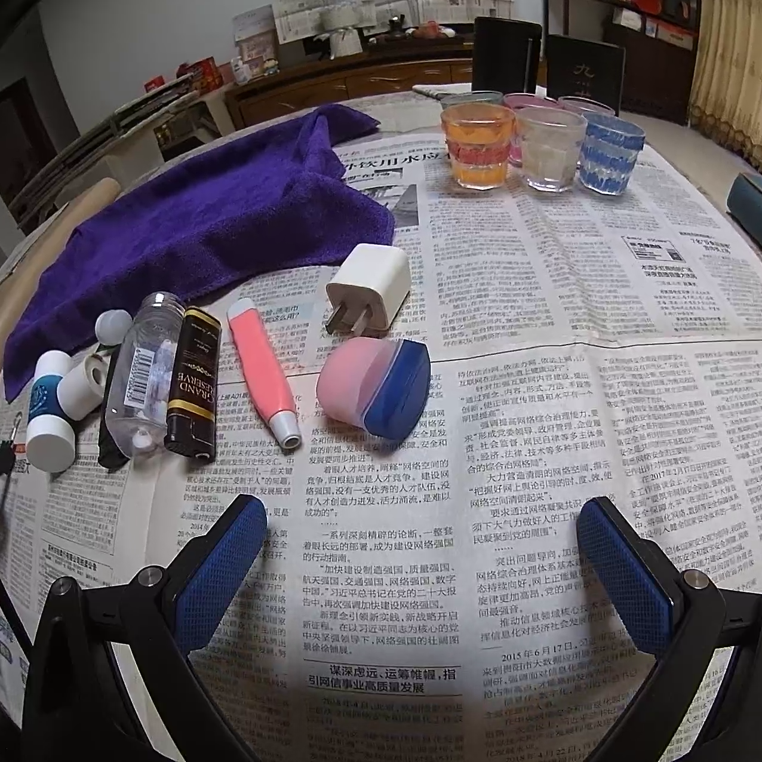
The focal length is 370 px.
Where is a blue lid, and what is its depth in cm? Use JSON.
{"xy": [403, 392], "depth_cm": 11.8}
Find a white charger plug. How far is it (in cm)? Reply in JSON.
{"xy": [371, 288], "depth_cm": 13.5}
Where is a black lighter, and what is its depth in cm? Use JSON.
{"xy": [195, 386], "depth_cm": 13.3}
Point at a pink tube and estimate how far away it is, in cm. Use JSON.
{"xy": [264, 368], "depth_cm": 13.8}
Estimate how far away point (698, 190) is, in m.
0.218
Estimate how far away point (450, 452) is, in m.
0.125
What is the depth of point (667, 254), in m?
0.171
